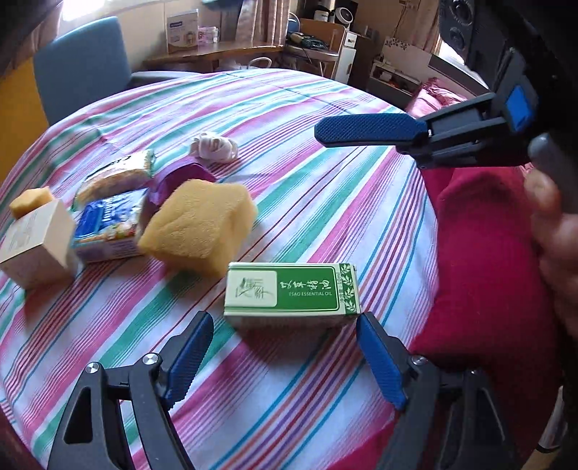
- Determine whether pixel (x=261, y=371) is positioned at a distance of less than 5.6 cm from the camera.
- no
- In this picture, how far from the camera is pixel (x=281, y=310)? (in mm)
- The depth is 107 mm.
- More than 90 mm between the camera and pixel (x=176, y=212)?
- yes
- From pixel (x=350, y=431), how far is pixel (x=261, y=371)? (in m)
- The distance is about 0.07 m.
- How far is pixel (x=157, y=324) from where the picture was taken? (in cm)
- I'd estimate 12 cm.
